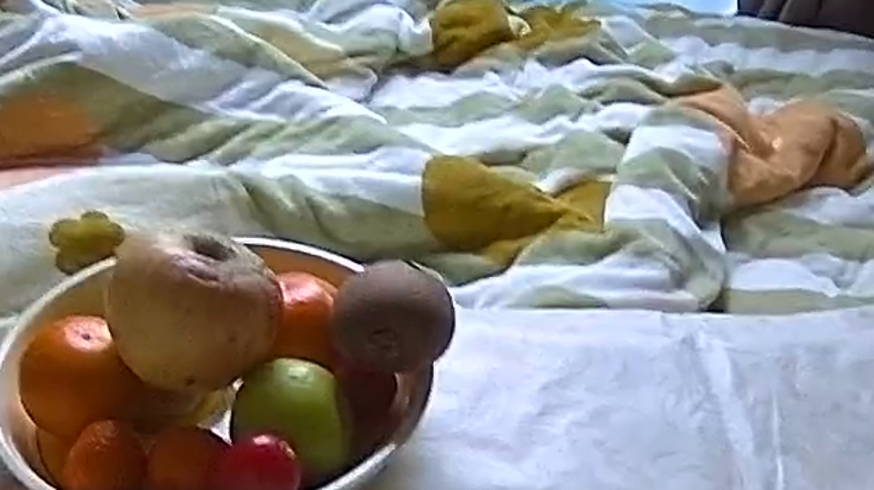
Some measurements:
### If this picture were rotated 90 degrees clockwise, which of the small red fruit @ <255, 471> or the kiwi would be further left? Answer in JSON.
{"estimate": "the small red fruit"}

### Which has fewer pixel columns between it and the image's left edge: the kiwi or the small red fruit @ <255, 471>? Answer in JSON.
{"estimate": "the small red fruit"}

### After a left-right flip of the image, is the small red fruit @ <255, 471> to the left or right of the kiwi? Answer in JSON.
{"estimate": "right"}

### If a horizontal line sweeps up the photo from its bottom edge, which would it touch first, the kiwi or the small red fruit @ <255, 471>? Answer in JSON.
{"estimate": "the small red fruit"}

